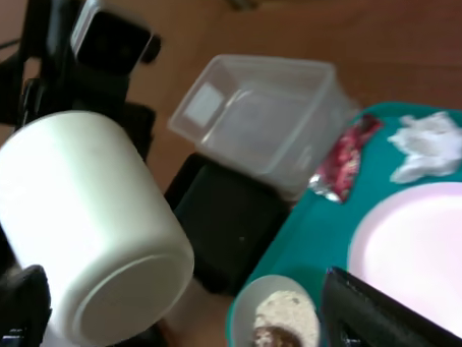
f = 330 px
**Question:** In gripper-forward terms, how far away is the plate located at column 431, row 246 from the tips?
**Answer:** Around 21.5 cm to go.

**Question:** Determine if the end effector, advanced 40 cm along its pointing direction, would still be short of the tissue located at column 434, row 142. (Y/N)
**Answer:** N

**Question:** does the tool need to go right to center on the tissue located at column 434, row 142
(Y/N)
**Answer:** Y

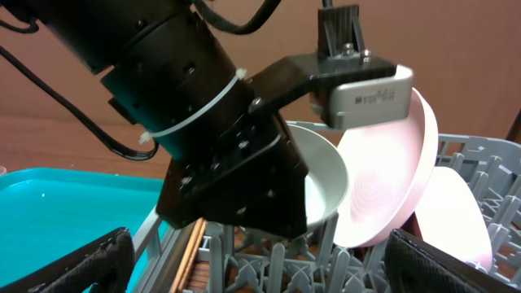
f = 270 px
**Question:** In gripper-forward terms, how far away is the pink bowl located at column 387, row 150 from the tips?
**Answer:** Around 18.9 cm to go.

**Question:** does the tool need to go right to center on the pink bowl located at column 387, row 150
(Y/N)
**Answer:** Y

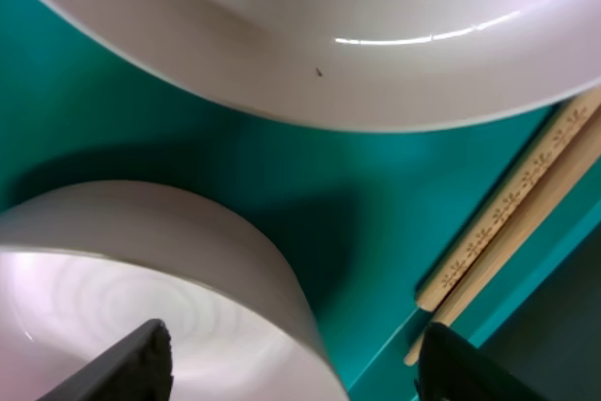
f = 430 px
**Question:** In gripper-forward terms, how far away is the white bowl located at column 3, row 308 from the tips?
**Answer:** Around 2.8 cm to go.

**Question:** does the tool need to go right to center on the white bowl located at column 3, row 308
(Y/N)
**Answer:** N

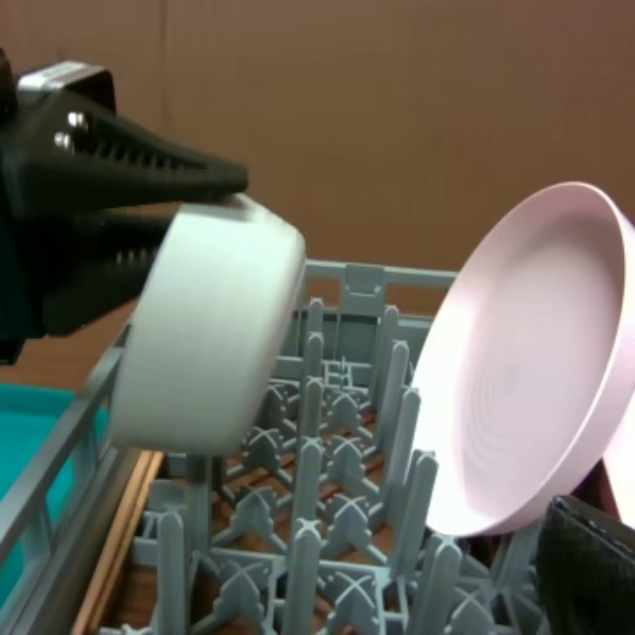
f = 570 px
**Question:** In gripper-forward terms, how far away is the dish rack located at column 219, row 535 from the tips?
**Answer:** Around 15.6 cm to go.

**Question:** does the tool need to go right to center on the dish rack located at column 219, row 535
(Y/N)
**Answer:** N

